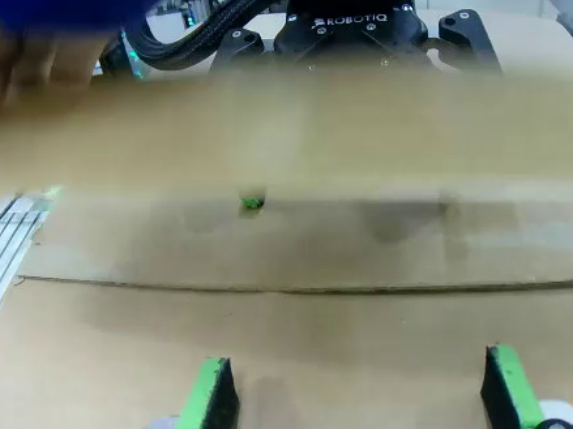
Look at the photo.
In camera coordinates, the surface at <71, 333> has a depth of 31.4 cm.
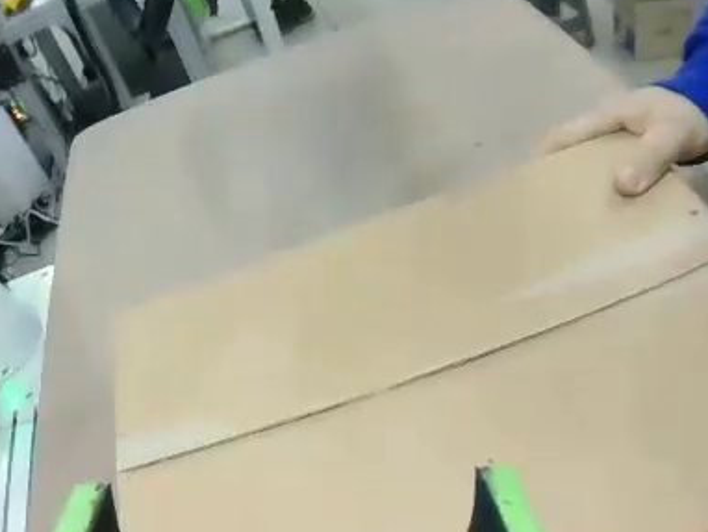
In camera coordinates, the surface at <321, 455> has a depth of 29.4 cm.
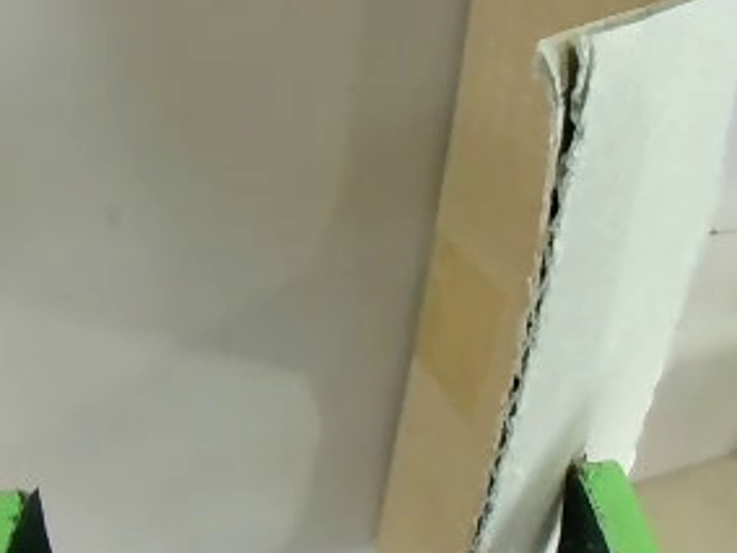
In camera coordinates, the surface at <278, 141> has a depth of 26.6 cm.
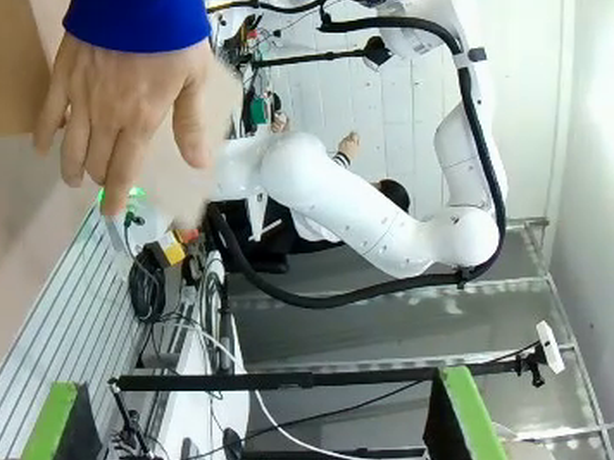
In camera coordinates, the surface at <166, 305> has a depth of 134.0 cm.
